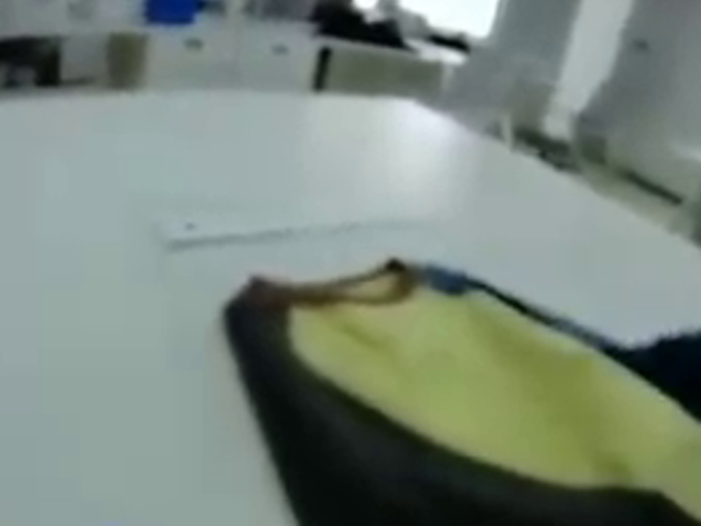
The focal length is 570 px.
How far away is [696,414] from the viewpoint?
0.371 m

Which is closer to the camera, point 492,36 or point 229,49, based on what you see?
point 229,49

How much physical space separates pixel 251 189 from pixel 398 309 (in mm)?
268

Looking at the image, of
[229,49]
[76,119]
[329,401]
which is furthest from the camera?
[229,49]

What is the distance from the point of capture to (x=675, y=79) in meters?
4.158

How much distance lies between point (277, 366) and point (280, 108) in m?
0.761

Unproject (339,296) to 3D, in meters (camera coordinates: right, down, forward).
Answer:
(-0.008, 0.025, 0.425)

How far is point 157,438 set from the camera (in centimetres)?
27.7

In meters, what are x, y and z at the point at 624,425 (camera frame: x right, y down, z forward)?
(0.144, 0.085, 0.269)

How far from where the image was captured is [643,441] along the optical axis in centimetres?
25.0

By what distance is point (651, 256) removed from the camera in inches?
26.81

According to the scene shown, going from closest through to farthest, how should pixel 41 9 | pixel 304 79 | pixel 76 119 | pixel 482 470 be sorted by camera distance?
1. pixel 482 470
2. pixel 76 119
3. pixel 41 9
4. pixel 304 79

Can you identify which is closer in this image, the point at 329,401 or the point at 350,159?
the point at 329,401

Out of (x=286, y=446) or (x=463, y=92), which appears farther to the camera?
(x=463, y=92)

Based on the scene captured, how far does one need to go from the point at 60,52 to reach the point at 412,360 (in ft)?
16.122

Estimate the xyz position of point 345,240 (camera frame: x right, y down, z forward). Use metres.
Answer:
(-0.005, -0.021, 0.537)

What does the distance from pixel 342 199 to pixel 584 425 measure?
1.332 feet

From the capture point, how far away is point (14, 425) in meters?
0.260

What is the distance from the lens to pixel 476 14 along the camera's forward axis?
16.541ft

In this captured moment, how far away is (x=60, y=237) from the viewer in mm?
451

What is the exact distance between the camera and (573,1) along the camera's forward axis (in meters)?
3.954

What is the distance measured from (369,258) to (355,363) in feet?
0.579

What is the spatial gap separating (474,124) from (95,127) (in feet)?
7.469
